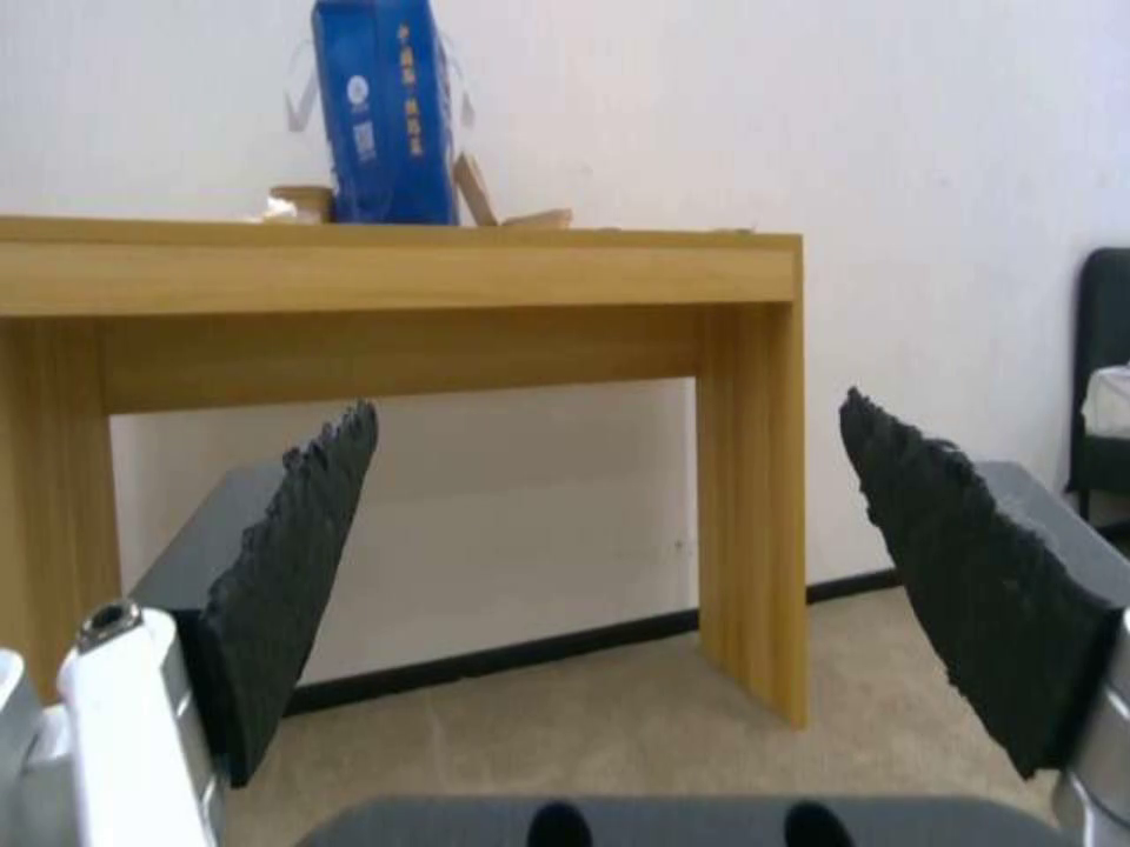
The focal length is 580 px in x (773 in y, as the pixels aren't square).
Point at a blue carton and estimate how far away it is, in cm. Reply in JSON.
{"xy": [383, 66], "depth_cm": 97.0}
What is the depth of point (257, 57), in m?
1.282
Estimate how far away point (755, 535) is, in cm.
126.6
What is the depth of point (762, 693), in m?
1.276
